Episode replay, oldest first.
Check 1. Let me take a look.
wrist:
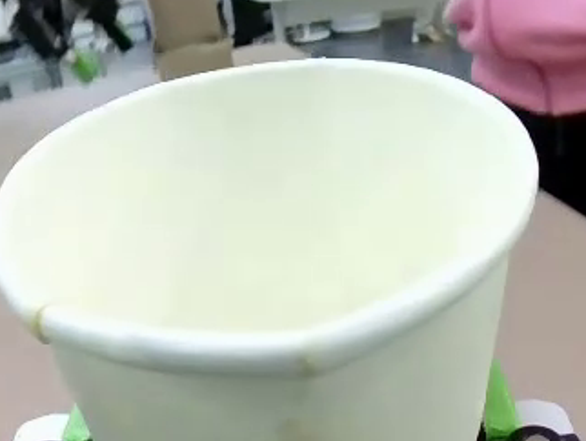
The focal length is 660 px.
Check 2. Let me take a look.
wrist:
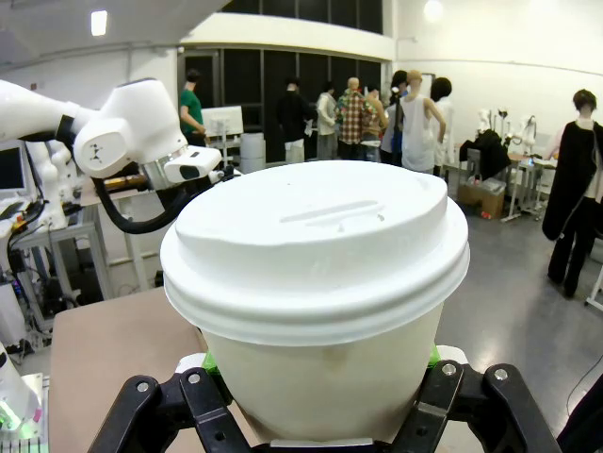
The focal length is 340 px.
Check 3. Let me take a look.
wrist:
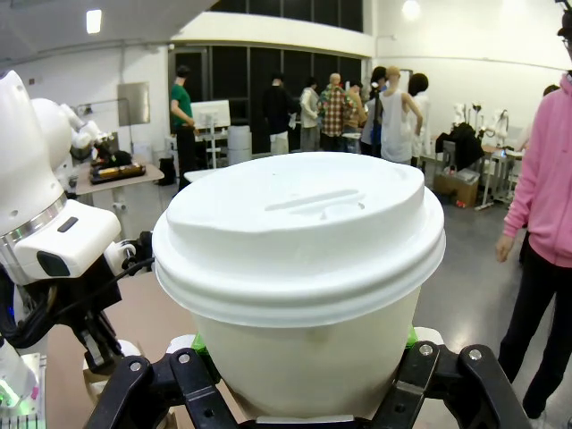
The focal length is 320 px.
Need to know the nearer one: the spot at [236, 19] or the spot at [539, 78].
the spot at [539, 78]
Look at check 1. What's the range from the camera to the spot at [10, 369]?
approx. 38.2 cm
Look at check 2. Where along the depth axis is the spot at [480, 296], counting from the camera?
approx. 239.4 cm
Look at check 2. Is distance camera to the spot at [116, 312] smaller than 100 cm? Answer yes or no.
yes
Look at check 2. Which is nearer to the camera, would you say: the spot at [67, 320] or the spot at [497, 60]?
the spot at [67, 320]
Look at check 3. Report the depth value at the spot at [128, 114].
approx. 544.2 cm
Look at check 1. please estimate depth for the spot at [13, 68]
approx. 213.1 cm
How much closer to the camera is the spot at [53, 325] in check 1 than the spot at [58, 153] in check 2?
217.2 cm
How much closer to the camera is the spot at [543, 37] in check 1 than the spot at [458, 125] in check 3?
351.5 cm
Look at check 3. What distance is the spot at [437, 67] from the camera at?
approx. 575.2 cm
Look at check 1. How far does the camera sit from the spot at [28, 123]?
approx. 88.3 cm
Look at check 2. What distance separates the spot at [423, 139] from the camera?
approx. 296.8 cm
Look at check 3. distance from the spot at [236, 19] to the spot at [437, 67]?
approx. 423.7 cm
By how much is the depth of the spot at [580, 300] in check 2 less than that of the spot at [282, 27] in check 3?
387.6 cm
